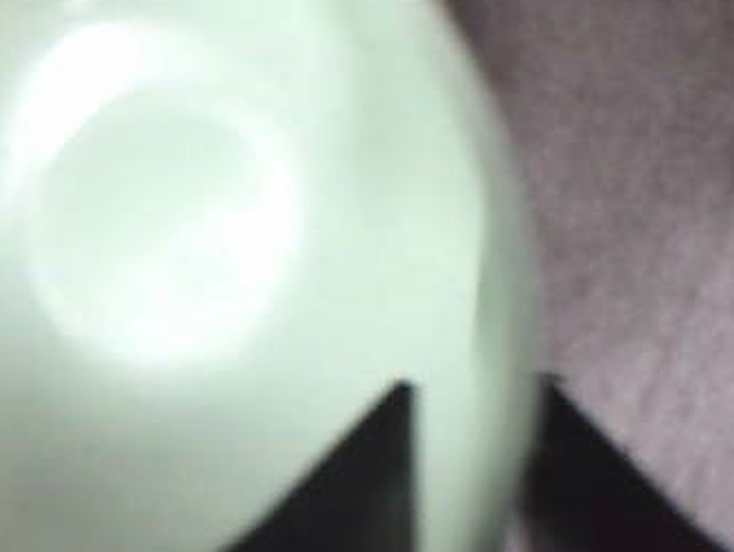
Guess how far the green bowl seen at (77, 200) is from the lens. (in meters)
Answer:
About 0.174 meters.
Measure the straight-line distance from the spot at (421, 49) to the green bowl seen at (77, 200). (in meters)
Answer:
About 0.067 meters.
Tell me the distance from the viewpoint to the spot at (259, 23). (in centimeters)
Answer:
About 15.4 centimeters.
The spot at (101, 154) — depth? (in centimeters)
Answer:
About 17.1 centimeters.
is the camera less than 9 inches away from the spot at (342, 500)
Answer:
Yes.
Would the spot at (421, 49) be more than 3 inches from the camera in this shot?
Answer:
Yes.
